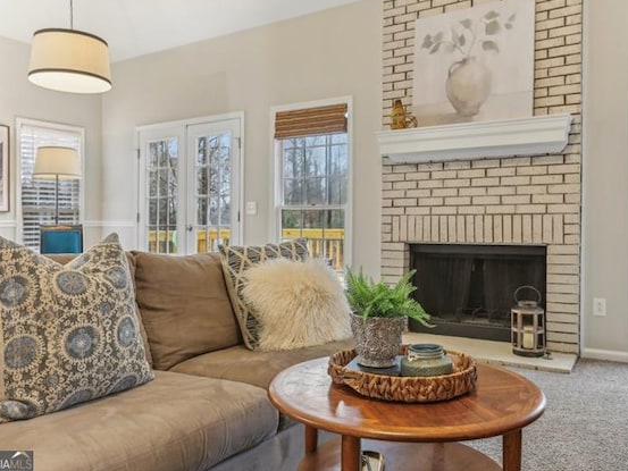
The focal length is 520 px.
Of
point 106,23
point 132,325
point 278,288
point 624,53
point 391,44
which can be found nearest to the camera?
point 132,325

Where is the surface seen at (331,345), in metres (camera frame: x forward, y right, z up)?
(2.18, 0.07, -0.46)

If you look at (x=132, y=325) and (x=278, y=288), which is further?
(x=278, y=288)

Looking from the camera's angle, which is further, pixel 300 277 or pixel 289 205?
pixel 289 205

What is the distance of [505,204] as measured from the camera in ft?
12.7

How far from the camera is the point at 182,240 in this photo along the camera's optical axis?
227 inches

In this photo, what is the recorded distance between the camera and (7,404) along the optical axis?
1344mm

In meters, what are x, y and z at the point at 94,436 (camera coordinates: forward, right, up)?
(1.24, -0.51, -0.47)

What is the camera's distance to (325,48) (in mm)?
4763

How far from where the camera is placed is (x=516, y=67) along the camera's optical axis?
12.3 ft

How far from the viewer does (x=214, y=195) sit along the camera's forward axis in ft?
18.2

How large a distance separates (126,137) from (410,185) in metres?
3.62

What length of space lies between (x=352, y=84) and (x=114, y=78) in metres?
3.23

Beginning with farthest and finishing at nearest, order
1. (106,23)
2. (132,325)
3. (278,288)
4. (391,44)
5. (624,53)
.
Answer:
(106,23) → (391,44) → (624,53) → (278,288) → (132,325)

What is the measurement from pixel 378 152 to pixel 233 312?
2621mm

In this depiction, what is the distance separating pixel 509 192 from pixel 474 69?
37.7 inches

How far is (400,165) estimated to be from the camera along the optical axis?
14.2 feet

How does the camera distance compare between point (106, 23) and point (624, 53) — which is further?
point (106, 23)

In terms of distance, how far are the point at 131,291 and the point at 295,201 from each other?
134 inches

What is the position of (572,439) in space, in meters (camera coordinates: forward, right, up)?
(2.27, 1.13, -0.89)

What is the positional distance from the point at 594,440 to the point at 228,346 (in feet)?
5.35

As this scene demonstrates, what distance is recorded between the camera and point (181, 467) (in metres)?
1.35

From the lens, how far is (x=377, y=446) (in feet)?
5.28
